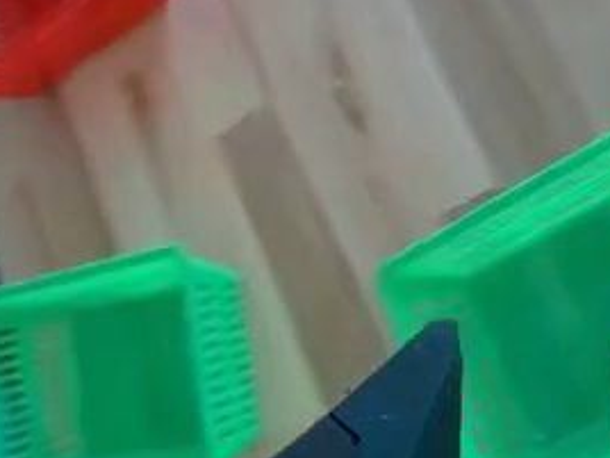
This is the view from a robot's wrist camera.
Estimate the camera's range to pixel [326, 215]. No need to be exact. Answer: I'd estimate 0.39 m.
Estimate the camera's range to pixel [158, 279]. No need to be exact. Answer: I'd estimate 0.41 m.
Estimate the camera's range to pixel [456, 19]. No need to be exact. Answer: I'd estimate 0.36 m.
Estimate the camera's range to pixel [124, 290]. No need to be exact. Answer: I'd estimate 0.43 m.
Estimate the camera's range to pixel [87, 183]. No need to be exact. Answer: I'd estimate 0.48 m.
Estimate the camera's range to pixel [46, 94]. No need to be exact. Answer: I'd estimate 0.50 m.
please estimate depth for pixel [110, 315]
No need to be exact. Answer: It's about 0.46 m away.
